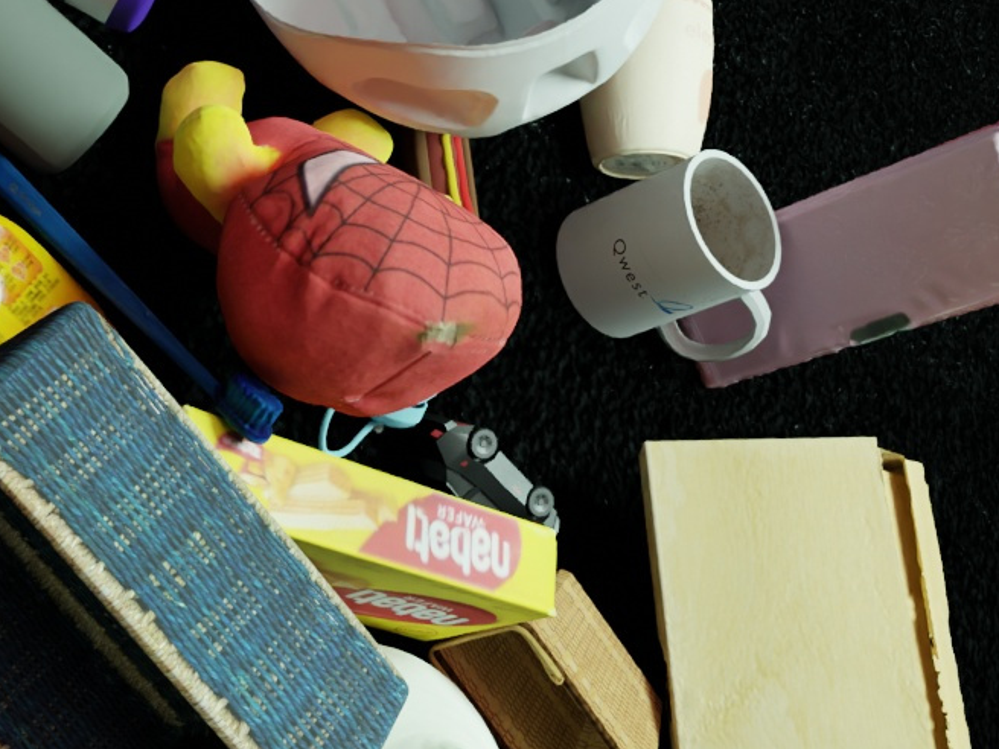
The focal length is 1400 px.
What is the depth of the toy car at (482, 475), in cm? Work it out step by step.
Edge pixels: (422, 428), (560, 530)
Actual size ≈ 8.6 cm
Apparent size = √((560 - 422)² + (530 - 428)²) = 172 px
Depth = focal length × actual size / apparent size = 1400 × 8.6 / 172 = 70.0 cm
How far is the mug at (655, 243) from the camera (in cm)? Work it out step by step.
Edge pixels: (555, 253), (782, 253)
Actual size ≈ 13.2 cm
Apparent size = 782 - 555 = 227 px
Depth = focal length × actual size / apparent size = 1400 × 13.2 / 227 = 81.4 cm
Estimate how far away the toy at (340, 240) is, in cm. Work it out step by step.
Edge pixels: (162, 90), (478, 369)
Actual size ≈ 18.0 cm
Apparent size = √((478 - 162)² + (369 - 90)²) = 422 px
Depth = focal length × actual size / apparent size = 1400 × 18.0 / 422 = 59.7 cm
